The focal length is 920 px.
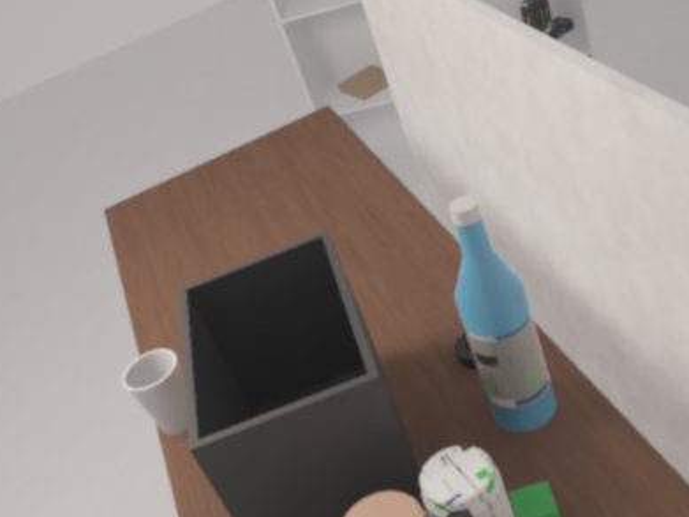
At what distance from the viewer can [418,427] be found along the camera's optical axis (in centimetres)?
113.8

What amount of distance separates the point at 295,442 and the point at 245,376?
1.057 ft

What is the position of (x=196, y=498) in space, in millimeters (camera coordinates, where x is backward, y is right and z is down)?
(-1165, -189, 306)

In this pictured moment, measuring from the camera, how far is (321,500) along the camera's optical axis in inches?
38.21

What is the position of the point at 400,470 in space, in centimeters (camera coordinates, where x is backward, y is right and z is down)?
(-97.0, 5.9, 22.5)

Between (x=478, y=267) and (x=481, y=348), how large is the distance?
4.03 inches

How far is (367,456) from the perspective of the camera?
950mm

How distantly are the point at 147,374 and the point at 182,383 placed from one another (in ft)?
0.21

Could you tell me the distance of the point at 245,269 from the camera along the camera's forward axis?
3.770 ft

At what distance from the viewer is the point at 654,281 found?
1.17 m

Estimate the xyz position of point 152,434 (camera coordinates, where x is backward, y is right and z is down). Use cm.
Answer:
(-239.9, -50.2, 46.2)

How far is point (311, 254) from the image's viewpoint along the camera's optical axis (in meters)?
1.16

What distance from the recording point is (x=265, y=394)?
1254 millimetres

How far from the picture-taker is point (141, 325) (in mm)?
1538

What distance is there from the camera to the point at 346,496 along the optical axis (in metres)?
0.97
